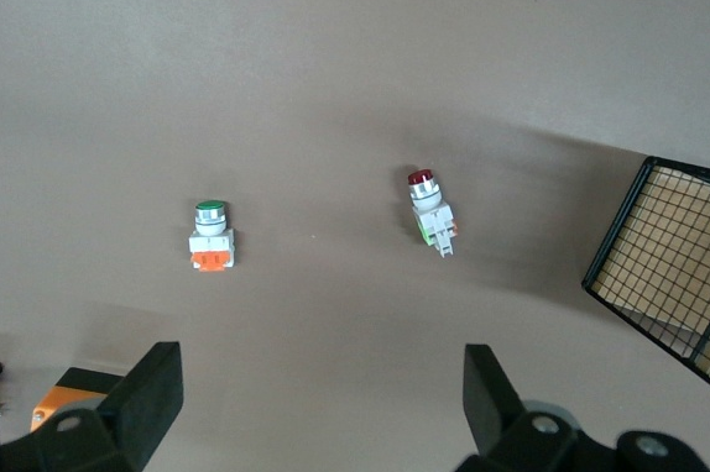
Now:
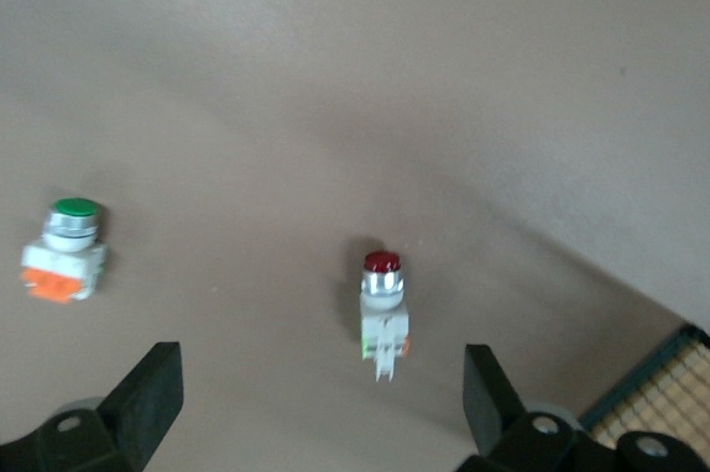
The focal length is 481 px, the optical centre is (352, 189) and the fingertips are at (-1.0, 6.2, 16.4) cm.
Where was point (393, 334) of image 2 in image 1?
[443, 221]
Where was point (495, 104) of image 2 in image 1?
[459, 49]
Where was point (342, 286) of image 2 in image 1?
[398, 205]
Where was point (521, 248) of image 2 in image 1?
[511, 141]
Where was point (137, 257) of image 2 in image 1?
[256, 230]
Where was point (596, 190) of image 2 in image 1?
[548, 84]
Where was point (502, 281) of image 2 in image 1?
[506, 167]
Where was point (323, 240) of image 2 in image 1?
[375, 178]
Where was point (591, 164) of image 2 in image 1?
[538, 67]
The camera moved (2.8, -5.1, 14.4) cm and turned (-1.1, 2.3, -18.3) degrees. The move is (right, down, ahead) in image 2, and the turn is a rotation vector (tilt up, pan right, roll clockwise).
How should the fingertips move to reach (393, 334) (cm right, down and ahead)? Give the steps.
Same point in image 1: (443, 221)
Lens distortion: small
Corrected for the turn = (443, 221) rotated by (1.1, -2.3, 18.3) degrees = (410, 235)
Disparity in y = 235 − 334 = -99 px
Pixels from centre = 235 − 189 = 46 px
Depth = (focal length × move down − pixels from centre × move ahead) / disparity = (481 × (-5.1) − 46 × 14.4) / (-99) = (-2453.1 − 662.4) / (-99) = -3115.5 / (-99) = 31.5 cm
Right of the camera = (x − centre x) × depth / focal length = (393 − 352) × 31.5 / 481 = 2.7 cm
Down from the camera = (y − centre y) × depth / focal length = (334 − 189) × 31.5 / 481 = 9.5 cm
Offset = (right, down, depth) − fingertips = (2.7, 9.5, 31.5) − (-1.0, 6.2, 16.4) = (3.7, 3.3, 15.1) cm
Would the fingertips close on that exact spot? no
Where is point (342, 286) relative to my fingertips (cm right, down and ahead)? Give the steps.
Same point in image 1: (398, 205)
Lens distortion: small
Corrected for the turn = (398, 205) rotated by (1.1, -2.3, 18.3) degrees = (373, 206)
Disparity in y = 206 − 286 = -80 px
Pixels from centre = 206 − 189 = 17 px
Depth = (focal length × move down − pixels from centre × move ahead) / disparity = (481 × (-5.1) − 17 × 14.4) / (-80) = (-2453.1 − 244.8) / (-80) = -2697.9 / (-80) = 33.7 cm
Right of the camera = (x − centre x) × depth / focal length = (342 − 352) × 33.7 / 481 = -0.7 cm
Down from the camera = (y − centre y) × depth / focal length = (286 − 189) × 33.7 / 481 = 6.8 cm
Offset = (right, down, depth) − fingertips = (-0.7, 6.8, 33.7) − (-1.0, 6.2, 16.4) = (0.3, 0.6, 17.3) cm
Would the fingertips close on that exact spot? no
